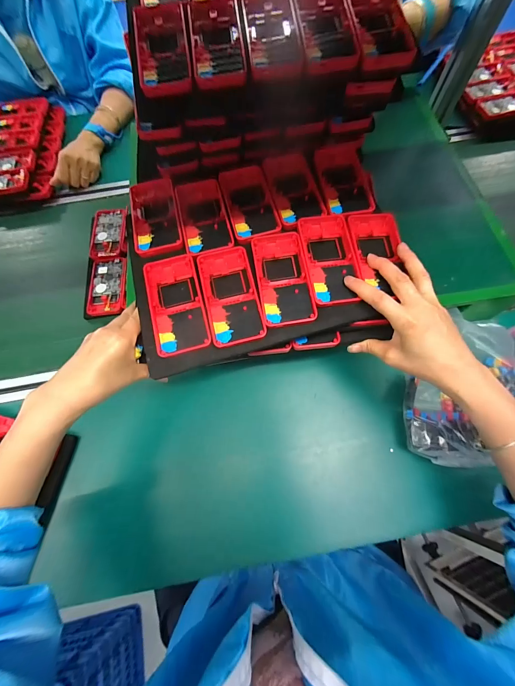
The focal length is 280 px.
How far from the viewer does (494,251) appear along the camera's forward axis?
1.405ft

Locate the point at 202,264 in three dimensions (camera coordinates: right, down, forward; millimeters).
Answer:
(-68, -99, 351)

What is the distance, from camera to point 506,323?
52.7 centimetres

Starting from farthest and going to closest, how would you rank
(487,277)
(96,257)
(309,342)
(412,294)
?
1. (96,257)
2. (487,277)
3. (309,342)
4. (412,294)

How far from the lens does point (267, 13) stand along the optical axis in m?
0.349

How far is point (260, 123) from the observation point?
1.242 feet

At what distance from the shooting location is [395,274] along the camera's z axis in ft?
1.066

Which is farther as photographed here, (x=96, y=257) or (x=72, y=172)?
(x=72, y=172)

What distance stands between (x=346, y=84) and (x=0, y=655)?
688 millimetres

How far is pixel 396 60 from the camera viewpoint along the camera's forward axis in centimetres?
32.5

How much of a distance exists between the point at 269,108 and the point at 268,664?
599 mm

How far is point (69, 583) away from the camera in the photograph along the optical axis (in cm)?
43.5

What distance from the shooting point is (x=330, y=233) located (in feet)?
1.195

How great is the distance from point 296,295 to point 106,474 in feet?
1.491

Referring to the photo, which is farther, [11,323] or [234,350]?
[11,323]

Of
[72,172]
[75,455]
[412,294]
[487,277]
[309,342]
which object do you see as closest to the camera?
[412,294]

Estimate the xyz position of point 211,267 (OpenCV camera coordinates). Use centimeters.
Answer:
(-5.8, -9.6, 35.3)

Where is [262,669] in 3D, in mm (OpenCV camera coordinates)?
(4, 283, 250)

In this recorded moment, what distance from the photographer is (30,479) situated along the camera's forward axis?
0.906 feet

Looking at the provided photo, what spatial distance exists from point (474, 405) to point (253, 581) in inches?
16.33

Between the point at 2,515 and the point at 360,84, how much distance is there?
23.63 inches

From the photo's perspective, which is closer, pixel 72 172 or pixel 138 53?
pixel 138 53

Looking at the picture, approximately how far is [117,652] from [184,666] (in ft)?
3.001
